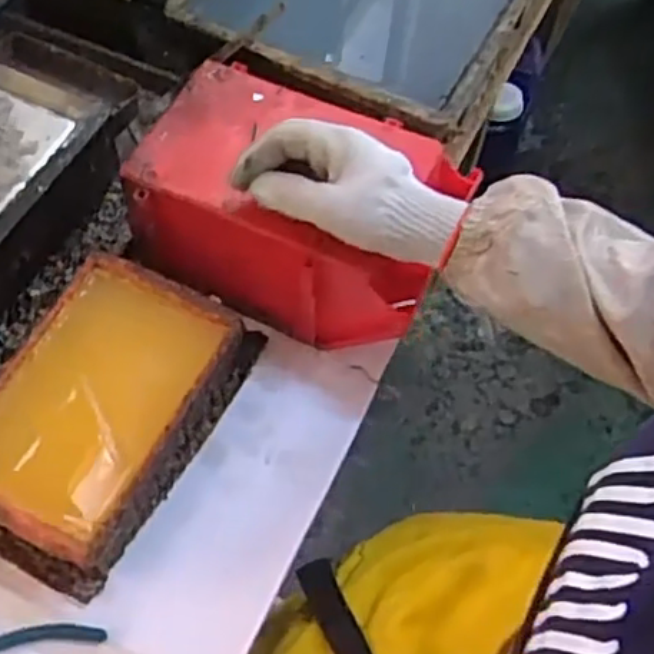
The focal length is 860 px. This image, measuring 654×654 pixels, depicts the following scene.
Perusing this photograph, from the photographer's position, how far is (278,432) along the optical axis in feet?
2.09

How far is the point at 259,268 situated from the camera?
0.62m

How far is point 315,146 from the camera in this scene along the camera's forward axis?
541 millimetres

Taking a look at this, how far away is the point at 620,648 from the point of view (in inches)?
11.28

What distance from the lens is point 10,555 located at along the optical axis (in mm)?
580

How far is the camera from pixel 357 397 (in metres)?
0.65

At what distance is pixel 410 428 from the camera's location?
1.49m

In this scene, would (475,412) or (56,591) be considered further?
(475,412)

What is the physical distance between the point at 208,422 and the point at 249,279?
0.11m

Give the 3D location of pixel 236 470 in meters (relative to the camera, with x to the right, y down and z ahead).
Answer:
(-0.066, 0.103, 0.622)

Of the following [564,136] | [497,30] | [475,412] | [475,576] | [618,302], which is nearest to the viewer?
[618,302]

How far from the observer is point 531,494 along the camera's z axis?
1.43m

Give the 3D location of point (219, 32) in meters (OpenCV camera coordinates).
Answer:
(-0.097, -0.266, 0.753)

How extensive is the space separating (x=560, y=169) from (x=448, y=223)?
139.5 cm

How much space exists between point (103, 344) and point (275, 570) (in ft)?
0.64

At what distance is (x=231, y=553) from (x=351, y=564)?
9.2 cm

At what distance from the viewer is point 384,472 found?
57.03 inches

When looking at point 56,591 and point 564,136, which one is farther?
point 564,136

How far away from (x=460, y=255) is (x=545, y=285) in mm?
54

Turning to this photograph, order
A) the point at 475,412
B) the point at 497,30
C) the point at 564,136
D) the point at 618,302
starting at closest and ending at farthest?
the point at 618,302 → the point at 497,30 → the point at 475,412 → the point at 564,136

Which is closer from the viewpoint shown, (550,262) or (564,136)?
(550,262)

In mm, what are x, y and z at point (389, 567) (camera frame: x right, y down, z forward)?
(42, 164, 602)

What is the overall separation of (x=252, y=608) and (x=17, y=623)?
0.15 metres
